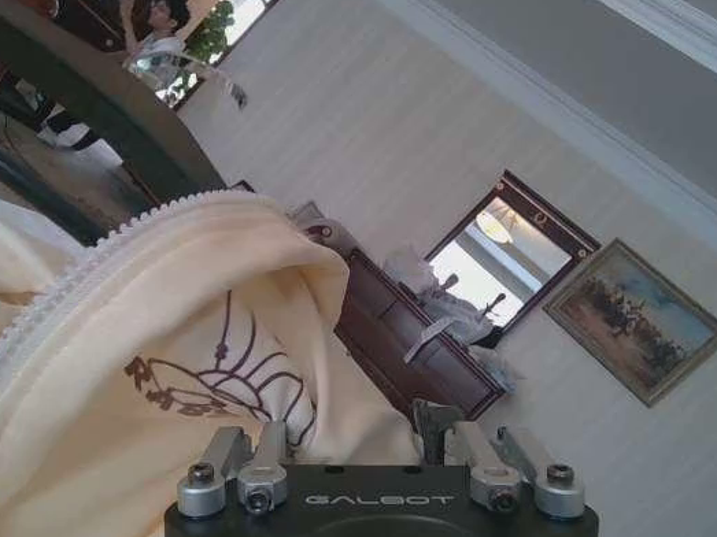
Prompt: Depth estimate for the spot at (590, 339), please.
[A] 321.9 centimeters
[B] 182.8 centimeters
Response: A

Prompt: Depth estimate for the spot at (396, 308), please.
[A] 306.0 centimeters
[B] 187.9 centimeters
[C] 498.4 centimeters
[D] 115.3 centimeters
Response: A

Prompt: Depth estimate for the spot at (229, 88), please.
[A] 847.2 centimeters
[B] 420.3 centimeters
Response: B

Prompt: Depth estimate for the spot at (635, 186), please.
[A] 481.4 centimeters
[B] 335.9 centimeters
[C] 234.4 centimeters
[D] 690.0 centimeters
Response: B

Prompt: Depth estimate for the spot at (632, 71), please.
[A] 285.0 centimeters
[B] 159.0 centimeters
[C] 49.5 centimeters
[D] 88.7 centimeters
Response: A

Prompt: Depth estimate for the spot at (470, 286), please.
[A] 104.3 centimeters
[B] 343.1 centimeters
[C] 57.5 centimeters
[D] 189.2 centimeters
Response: B

